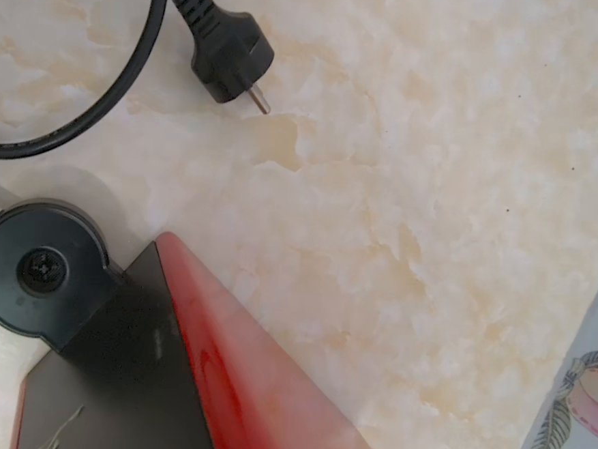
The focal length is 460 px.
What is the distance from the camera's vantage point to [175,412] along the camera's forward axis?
123mm

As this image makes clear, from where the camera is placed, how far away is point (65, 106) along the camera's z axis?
8.22 inches

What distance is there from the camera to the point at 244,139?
256 mm

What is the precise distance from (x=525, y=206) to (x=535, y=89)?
0.076 m

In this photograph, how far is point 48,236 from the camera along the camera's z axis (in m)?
0.193

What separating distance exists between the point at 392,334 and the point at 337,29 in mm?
182

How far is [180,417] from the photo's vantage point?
120 mm

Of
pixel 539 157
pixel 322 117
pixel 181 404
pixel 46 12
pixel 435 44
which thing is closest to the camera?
pixel 181 404

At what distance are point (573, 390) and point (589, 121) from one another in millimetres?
231

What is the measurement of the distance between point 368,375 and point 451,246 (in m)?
0.100

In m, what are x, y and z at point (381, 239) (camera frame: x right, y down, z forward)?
(0.049, 0.009, 0.307)

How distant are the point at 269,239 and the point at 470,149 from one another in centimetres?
15.5

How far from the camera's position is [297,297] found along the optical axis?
28.1cm

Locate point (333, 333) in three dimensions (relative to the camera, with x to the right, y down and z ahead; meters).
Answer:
(0.019, 0.064, 0.296)

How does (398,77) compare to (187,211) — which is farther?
(398,77)

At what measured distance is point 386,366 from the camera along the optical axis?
0.319 metres

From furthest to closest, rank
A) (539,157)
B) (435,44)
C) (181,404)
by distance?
1. (539,157)
2. (435,44)
3. (181,404)

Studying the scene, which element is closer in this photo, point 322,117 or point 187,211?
point 187,211

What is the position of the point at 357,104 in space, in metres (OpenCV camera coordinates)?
(0.032, -0.067, 0.289)

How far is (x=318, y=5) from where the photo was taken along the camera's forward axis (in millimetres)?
270

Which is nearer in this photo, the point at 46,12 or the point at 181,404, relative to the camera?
the point at 181,404

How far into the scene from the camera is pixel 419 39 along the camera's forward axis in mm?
306

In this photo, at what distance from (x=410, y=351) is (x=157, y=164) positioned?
0.206m
